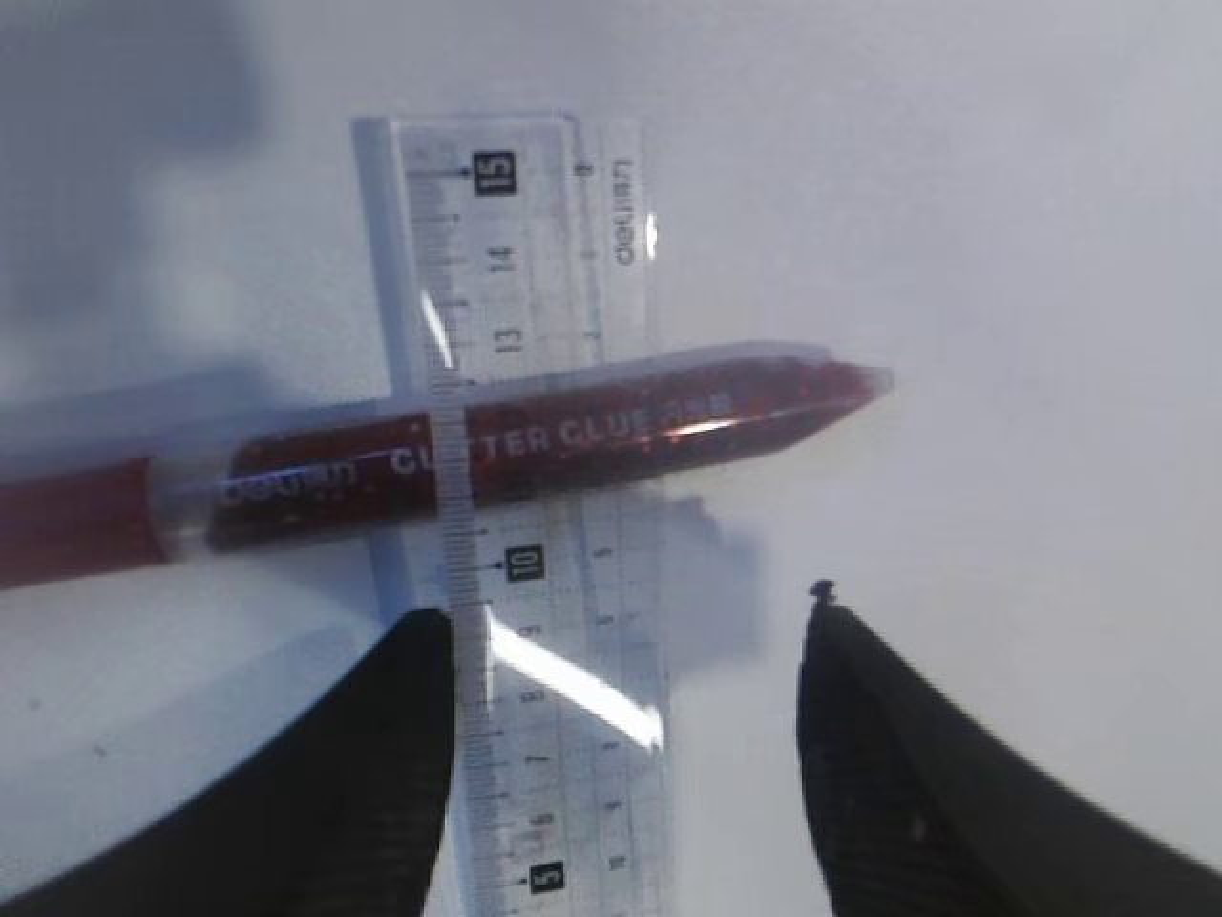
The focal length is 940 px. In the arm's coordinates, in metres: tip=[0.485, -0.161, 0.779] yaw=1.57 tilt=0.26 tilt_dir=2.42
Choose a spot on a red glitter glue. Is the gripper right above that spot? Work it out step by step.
Red glitter glue: pixel (554, 438)
Spot straight below the gripper: (612, 636)
Offset right in the picture ≈ -0.009 m
Offset up in the picture ≈ 0.030 m
Picture right, in the arm's axes = (cos(yaw), sin(yaw)) = (cos(1.57), sin(1.57)) = (0.001, 1.000)
Picture up, in the arm's axes = (-sin(yaw), cos(yaw)) = (-1.000, 0.001)
Move = offset right × picture right + offset up × picture up = -0.009 × (0.001, 1.000) + 0.030 × (-1.000, 0.001) = (-0.030, -0.009) m
New position = tip + move = (0.485, -0.161) + (-0.030, -0.009) = (0.455, -0.170) m
Length of the move = √((-0.030)² + (-0.009)²) = 0.031 m
Lined up (within 0.02 m)? 0.031 ≥ 0.02, so no
